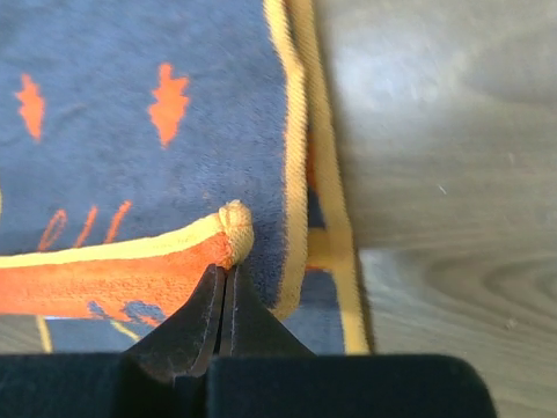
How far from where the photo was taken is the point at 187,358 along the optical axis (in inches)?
2.96

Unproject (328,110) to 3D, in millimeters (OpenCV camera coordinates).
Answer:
(19, -38, 177)

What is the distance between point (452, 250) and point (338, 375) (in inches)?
5.63

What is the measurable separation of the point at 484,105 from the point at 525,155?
2.0 cm

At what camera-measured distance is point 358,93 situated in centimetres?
17.1

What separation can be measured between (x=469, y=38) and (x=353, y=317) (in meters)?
0.110

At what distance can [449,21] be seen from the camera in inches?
5.97

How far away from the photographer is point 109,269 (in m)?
0.187

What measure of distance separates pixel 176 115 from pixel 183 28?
0.126ft

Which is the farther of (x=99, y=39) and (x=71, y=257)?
(x=99, y=39)

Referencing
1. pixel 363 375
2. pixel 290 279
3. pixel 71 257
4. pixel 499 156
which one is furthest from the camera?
pixel 71 257

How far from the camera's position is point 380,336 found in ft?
0.606

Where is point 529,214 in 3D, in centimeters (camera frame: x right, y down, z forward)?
(8.0, 0.2, 15.0)

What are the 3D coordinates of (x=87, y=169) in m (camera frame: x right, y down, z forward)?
(-0.108, -0.022, 0.249)

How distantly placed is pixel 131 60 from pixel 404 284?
0.537 ft

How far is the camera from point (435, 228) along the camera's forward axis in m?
0.166

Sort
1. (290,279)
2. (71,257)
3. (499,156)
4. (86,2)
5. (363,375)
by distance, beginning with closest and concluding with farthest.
(363,375)
(499,156)
(290,279)
(71,257)
(86,2)

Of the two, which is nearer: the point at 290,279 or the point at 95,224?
the point at 290,279

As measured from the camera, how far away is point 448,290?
168 millimetres

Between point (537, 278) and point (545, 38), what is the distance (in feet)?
0.244

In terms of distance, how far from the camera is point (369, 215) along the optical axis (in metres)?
0.178

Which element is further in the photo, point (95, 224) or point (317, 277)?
point (95, 224)

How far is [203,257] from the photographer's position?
0.498ft
